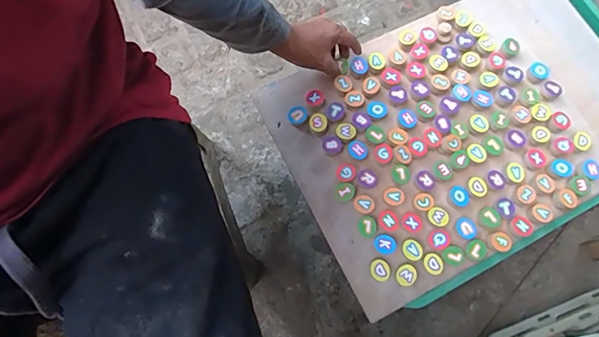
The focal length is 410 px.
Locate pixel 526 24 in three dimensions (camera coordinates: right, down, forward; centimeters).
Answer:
(41.0, -26.1, 74.9)

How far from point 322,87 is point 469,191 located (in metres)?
0.29

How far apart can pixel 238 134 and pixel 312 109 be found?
38.2cm

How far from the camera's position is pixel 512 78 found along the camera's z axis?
0.69m

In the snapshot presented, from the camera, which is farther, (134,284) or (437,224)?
(437,224)

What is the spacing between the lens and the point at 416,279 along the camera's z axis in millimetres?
607

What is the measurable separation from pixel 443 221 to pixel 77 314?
0.48m

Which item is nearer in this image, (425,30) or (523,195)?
(523,195)

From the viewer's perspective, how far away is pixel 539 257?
0.94m

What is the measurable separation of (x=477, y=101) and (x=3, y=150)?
0.63 metres

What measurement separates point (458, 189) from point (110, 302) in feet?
1.63

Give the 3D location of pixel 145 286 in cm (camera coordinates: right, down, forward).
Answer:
(-11.3, 8.6, 30.3)

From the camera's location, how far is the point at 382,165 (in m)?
0.65

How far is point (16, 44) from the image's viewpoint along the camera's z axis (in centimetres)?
20.8

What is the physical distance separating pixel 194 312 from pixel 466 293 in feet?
2.55

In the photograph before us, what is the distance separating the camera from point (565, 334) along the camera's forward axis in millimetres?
621

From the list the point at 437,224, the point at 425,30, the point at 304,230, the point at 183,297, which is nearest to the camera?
the point at 183,297

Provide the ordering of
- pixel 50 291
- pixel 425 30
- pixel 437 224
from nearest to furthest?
pixel 50 291
pixel 437 224
pixel 425 30

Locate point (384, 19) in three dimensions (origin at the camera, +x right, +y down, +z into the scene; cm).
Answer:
(22.7, -40.1, 111.5)

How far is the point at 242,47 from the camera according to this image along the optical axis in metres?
0.56

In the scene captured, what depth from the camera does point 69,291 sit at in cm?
35.6

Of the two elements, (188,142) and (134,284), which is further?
(188,142)

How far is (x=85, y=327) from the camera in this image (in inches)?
12.71
